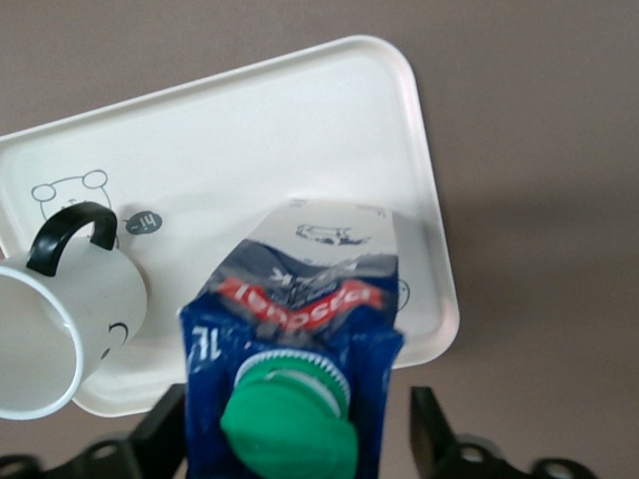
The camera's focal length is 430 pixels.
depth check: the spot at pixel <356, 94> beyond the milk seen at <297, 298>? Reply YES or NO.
YES
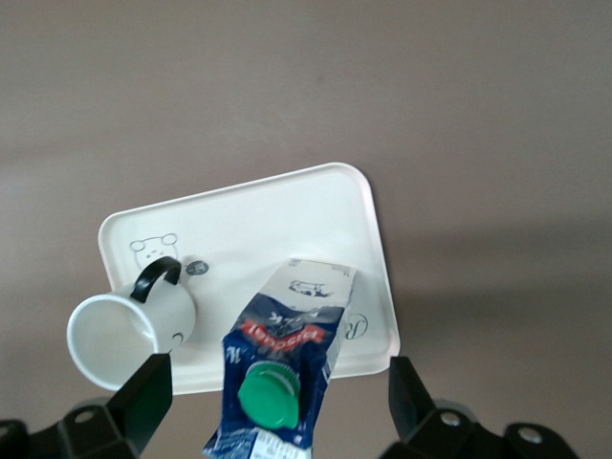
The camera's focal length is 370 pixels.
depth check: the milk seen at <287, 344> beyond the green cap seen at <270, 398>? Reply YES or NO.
YES
